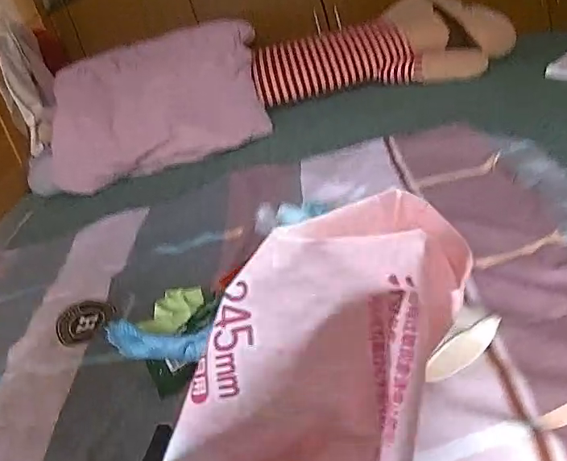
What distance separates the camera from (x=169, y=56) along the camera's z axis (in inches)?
45.11

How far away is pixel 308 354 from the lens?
83mm

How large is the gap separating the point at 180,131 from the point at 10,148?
19.59 inches

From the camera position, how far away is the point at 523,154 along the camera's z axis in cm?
61.7

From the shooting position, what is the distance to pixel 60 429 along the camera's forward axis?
41.8 centimetres

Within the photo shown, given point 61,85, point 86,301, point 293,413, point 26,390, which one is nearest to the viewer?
point 293,413

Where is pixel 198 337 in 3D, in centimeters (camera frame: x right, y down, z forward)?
(-7.3, 9.0, 41.2)

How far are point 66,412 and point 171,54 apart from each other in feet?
3.088

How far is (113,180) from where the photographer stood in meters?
1.031

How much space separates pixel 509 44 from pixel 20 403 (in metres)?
1.298

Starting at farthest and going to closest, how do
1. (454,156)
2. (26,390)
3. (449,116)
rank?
1. (449,116)
2. (454,156)
3. (26,390)

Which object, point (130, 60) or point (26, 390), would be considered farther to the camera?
point (130, 60)

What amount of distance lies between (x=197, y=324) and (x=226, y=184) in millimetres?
415

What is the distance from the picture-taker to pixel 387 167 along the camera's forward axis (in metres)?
0.723

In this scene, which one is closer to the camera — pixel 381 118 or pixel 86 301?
pixel 86 301

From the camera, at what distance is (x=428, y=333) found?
0.086 metres

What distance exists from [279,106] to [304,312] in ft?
3.820

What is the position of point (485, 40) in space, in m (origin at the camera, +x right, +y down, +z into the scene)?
(0.496, -0.489, 1.106)

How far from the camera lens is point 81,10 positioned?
4.651 feet

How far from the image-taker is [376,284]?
8.6cm

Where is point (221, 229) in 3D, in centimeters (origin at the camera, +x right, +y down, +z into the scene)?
(-8.7, -0.2, 69.1)

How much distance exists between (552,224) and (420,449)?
1.033ft

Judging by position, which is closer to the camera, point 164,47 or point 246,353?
point 246,353
